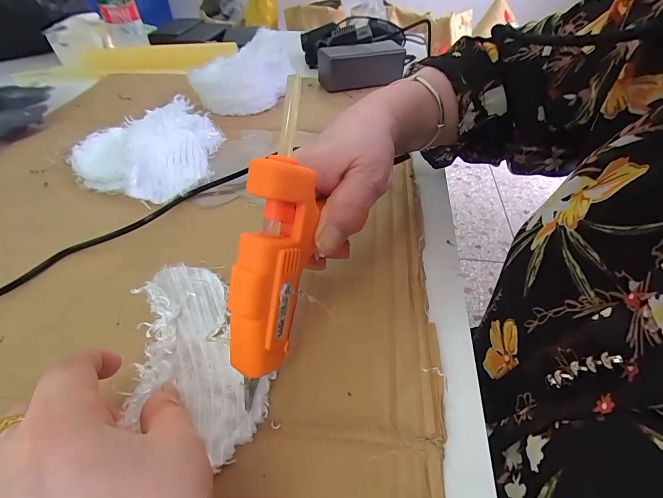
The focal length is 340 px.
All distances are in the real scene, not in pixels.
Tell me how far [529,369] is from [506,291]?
53 millimetres

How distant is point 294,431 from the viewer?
18.4 cm

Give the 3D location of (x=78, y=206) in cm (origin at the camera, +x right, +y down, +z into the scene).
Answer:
(-25.2, -4.2, 33.6)

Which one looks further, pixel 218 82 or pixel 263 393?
pixel 218 82

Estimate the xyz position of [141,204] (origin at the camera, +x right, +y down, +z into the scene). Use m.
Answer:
(-0.183, -0.043, 0.325)

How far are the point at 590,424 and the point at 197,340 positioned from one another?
219 mm

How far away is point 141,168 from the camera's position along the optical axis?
32.5 cm

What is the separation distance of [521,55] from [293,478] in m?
0.33

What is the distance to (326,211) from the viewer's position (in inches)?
7.39

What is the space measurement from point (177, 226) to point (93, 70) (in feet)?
1.93

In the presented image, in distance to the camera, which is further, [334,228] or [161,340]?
[161,340]

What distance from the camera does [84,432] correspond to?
119 millimetres

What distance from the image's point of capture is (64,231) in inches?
12.62

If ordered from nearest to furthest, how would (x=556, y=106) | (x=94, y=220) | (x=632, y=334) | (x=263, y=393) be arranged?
(x=632, y=334)
(x=263, y=393)
(x=556, y=106)
(x=94, y=220)

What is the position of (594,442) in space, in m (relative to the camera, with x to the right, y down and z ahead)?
(0.117, 0.086, 0.150)

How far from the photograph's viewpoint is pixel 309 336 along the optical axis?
0.706 feet

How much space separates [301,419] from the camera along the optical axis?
0.617ft

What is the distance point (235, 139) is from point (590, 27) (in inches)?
13.74

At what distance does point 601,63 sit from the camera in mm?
213

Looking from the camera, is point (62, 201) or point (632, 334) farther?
point (62, 201)

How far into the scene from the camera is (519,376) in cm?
22.7

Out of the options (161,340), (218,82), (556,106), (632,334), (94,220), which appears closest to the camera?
(632,334)

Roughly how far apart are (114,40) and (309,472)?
2.890 feet
